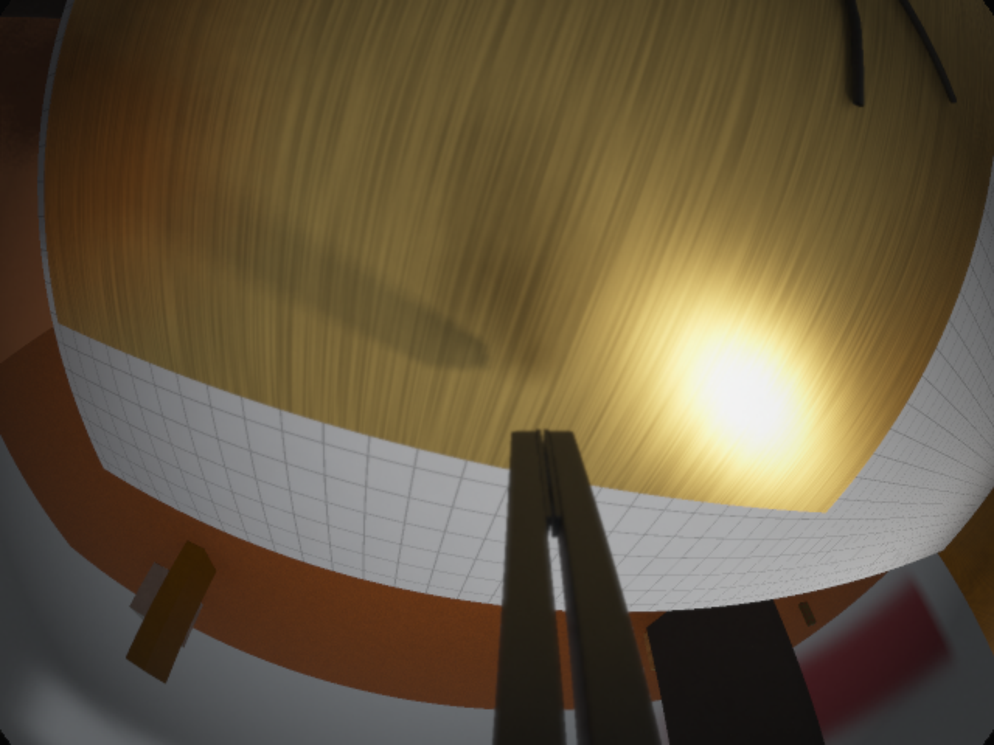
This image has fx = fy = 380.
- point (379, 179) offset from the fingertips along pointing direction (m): 0.02
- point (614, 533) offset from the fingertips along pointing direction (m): 0.02
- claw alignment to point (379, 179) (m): left: 0.04, up: 0.06
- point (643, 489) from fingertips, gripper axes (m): right: 0.04, down: 0.04, forward: 0.02
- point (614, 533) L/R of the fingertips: right
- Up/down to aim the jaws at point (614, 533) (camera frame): down
